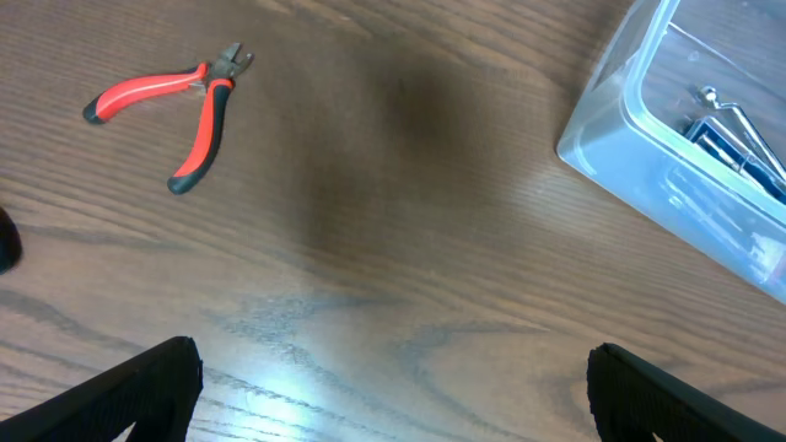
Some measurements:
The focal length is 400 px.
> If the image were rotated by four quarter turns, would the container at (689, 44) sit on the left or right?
right
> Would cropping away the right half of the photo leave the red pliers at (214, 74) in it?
yes
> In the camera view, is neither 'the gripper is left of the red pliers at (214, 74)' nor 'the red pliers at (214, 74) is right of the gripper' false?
no
